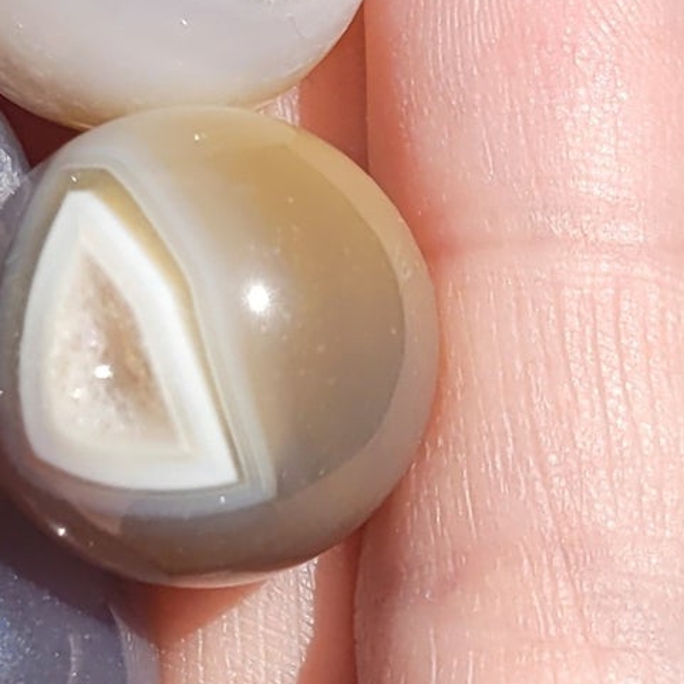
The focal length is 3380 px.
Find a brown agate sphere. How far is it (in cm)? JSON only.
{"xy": [201, 347], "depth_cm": 14.3}
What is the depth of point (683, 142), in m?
0.153
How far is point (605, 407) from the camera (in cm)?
14.8
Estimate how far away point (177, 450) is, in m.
0.143
